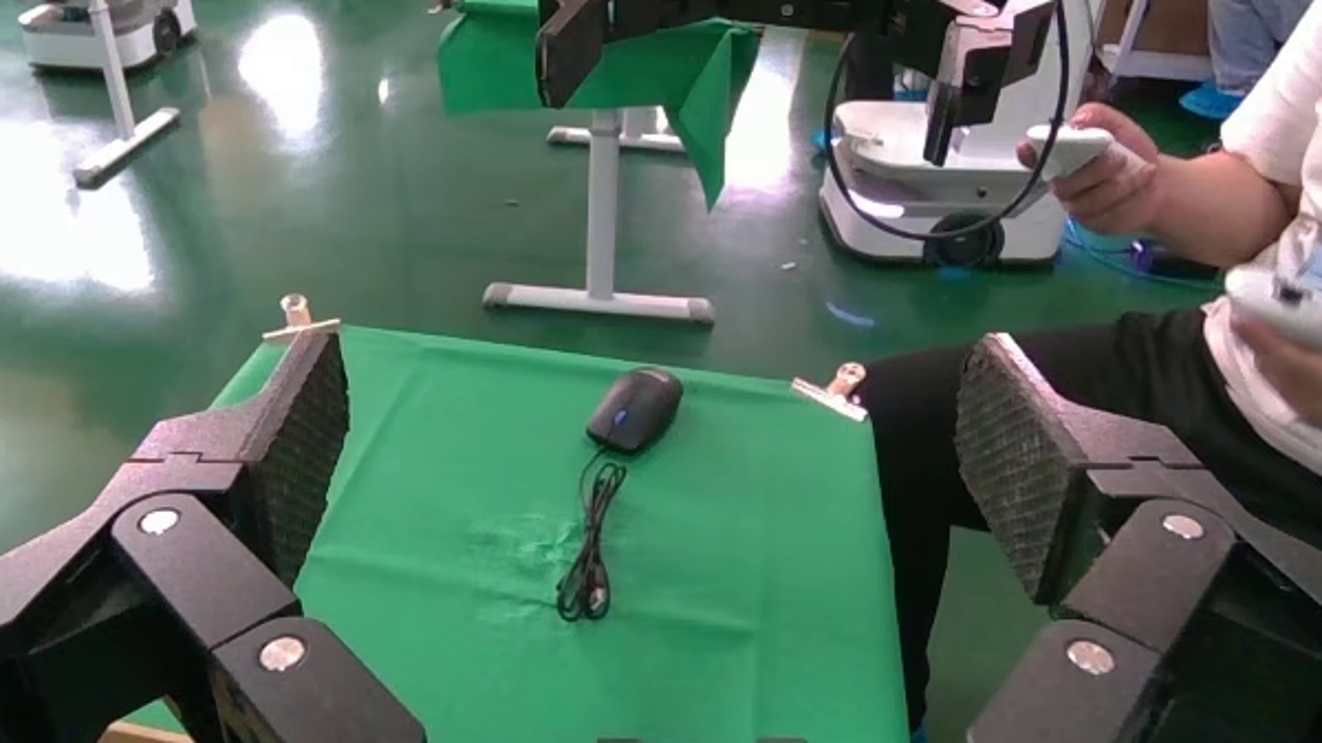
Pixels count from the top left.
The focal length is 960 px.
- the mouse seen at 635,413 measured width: 6.1 centimetres
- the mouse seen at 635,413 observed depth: 82.5 centimetres
